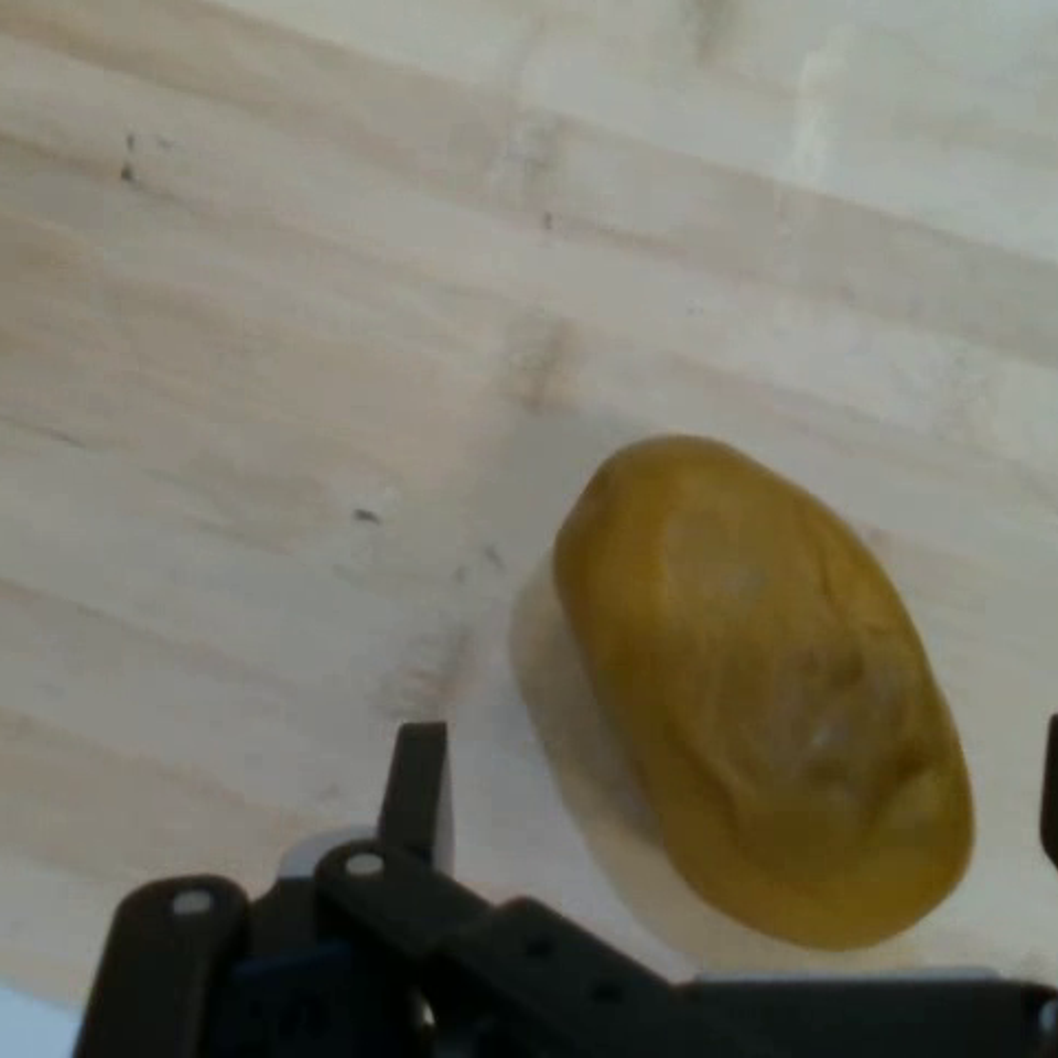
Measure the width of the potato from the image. 5.2cm
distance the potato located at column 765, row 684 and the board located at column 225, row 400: 13.7cm
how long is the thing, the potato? 9.3cm
